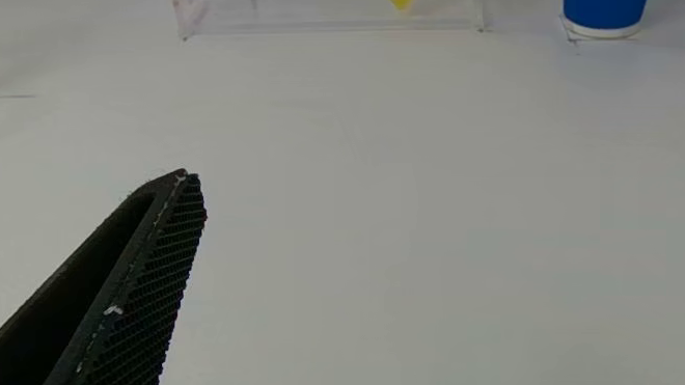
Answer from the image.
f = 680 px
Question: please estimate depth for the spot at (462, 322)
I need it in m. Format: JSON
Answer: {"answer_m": 0.28}

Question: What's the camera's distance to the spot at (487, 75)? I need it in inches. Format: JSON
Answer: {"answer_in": 18}

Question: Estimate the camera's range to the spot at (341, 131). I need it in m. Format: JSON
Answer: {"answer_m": 0.41}

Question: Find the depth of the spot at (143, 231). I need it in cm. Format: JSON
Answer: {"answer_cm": 10}

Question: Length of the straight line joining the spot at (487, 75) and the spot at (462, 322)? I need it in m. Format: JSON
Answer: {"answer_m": 0.23}

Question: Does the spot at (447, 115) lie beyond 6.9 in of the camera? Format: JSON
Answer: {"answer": true}

